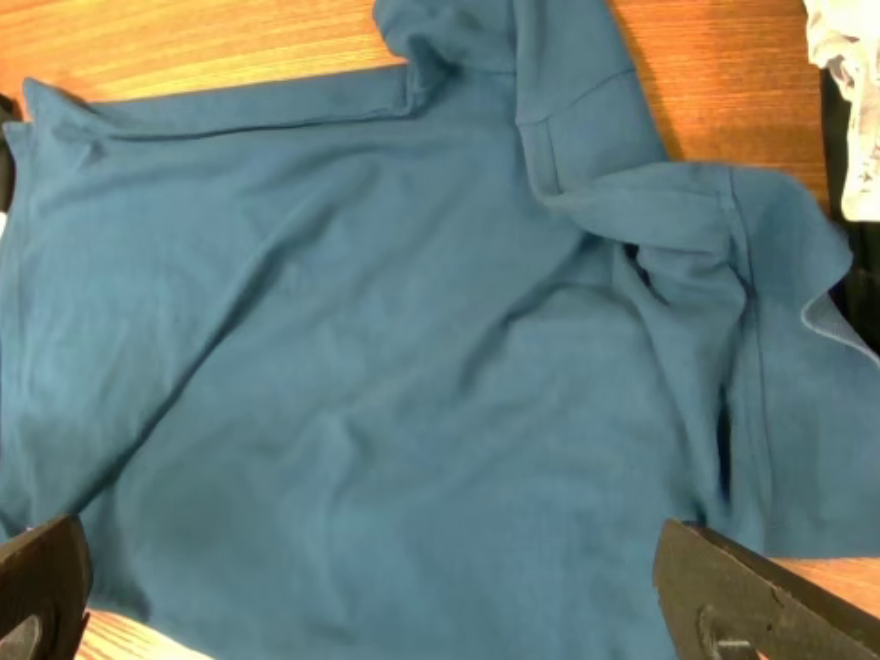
<question>If the whole shirt near (404, 340) moves to the left, does it get farther from the gripper? True or false?</question>
<answer>False.</answer>
<question>After a forward step of 5.3 in, would the gripper's fingertips sit beyond the whole shirt near (404, 340)? True or false?</question>
<answer>False.</answer>
